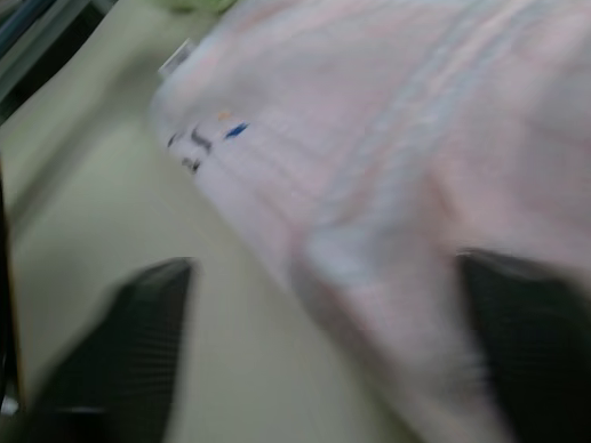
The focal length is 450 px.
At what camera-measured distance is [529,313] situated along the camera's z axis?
7.1 cm

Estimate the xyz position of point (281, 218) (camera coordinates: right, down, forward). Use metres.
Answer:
(-0.005, -0.001, 0.171)

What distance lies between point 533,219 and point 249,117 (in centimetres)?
15.8

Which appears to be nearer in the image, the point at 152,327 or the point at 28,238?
the point at 152,327

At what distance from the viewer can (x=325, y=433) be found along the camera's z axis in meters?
0.117

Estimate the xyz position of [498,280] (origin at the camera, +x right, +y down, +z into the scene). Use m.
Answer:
(0.036, 0.011, 0.081)

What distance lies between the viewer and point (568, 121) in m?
0.097

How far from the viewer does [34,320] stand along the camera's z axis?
0.813ft

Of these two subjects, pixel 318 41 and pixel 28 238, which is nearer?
pixel 318 41

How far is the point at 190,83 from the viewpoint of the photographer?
0.276 metres

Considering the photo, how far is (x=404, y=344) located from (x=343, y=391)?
3.5cm

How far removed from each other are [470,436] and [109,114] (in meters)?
0.342

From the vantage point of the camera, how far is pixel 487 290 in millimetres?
83

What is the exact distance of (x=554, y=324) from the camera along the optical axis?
0.067m

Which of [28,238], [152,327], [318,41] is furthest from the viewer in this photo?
[28,238]

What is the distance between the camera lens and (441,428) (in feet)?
0.282

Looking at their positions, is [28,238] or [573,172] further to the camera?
[28,238]

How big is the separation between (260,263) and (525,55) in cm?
10.4

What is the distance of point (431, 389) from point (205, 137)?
0.188m

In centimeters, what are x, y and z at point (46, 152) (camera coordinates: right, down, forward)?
(-21.6, -6.0, 38.8)

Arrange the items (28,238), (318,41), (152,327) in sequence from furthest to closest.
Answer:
(28,238)
(318,41)
(152,327)

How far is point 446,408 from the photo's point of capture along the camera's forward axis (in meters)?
0.087

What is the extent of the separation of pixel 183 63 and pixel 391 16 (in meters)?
0.150
